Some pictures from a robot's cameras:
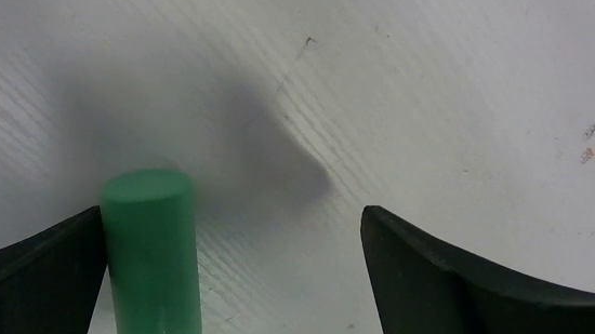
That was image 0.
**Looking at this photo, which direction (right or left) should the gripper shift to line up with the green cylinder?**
left

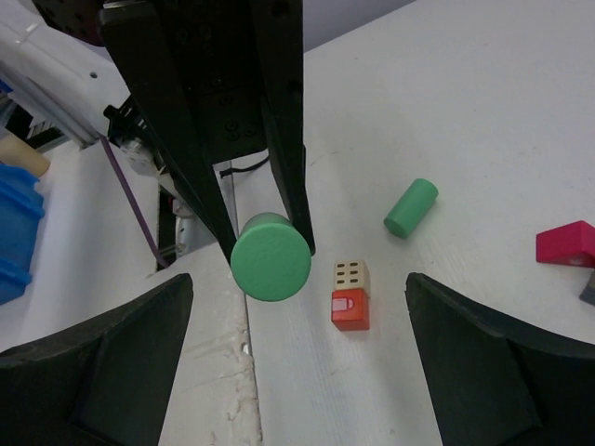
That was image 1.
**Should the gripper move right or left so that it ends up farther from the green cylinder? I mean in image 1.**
left

